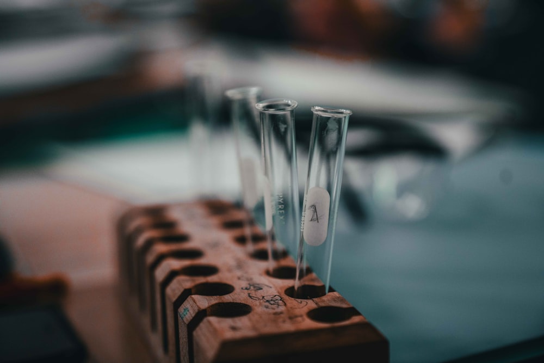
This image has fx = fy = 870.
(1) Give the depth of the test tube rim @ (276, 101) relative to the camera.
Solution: It's about 18.4in away.
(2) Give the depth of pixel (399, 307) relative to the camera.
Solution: It's about 22.8in away.
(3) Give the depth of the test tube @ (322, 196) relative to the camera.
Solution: It's about 17.8in away.
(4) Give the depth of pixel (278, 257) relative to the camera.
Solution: It's about 20.0in away.
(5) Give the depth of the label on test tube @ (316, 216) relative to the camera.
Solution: It's about 17.9in away.
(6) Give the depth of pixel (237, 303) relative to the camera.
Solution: It's about 18.2in away.
